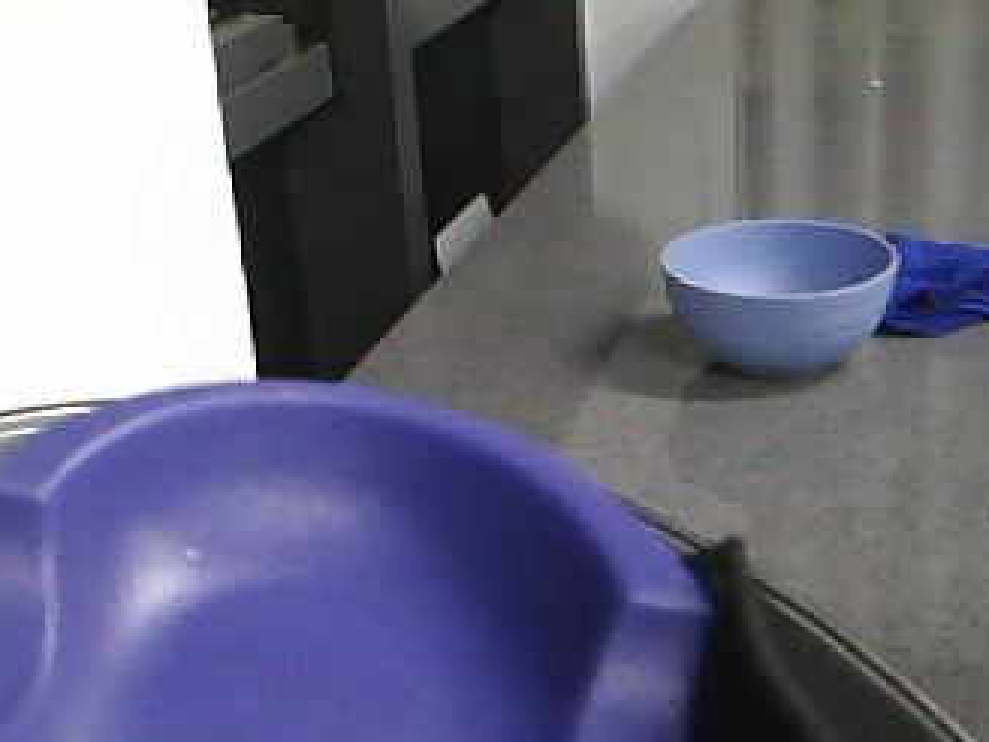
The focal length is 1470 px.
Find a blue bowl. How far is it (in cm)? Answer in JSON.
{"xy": [740, 291], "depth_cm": 98.6}
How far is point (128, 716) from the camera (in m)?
0.097
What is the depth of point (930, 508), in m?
0.780
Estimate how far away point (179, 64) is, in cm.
79.6
